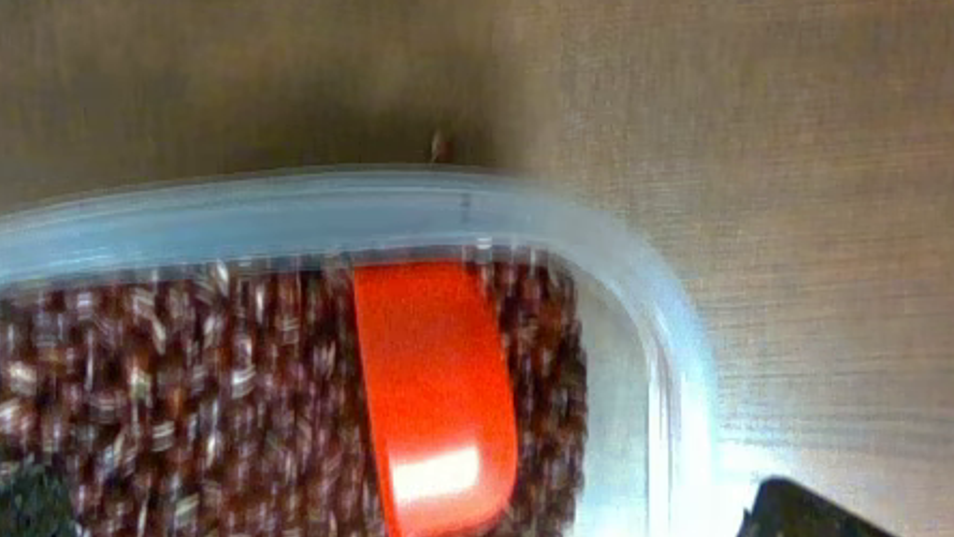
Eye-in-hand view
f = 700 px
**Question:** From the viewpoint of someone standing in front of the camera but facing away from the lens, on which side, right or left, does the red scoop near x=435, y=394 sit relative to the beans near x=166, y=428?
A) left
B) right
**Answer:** B

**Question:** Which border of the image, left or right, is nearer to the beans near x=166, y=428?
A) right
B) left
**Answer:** B

